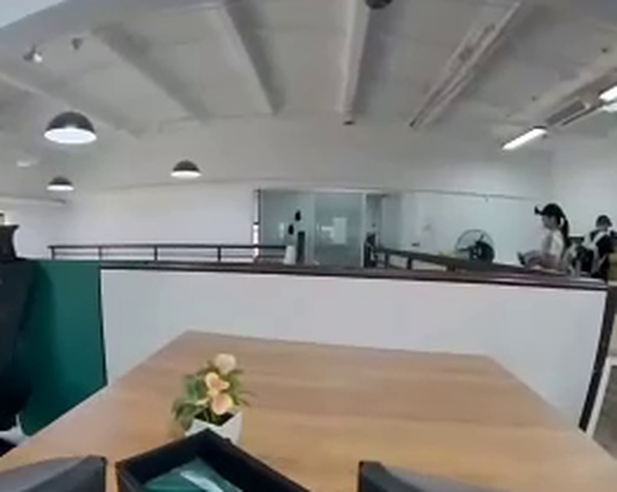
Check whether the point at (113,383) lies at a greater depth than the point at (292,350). No
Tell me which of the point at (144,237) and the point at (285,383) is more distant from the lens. The point at (144,237) is further.
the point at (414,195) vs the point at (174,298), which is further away The point at (414,195) is deeper.
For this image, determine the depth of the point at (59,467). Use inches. The depth is 2.4 inches.
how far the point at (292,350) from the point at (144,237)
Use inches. I get 241.7 inches.
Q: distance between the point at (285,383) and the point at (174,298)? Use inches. I'd say 23.2 inches.
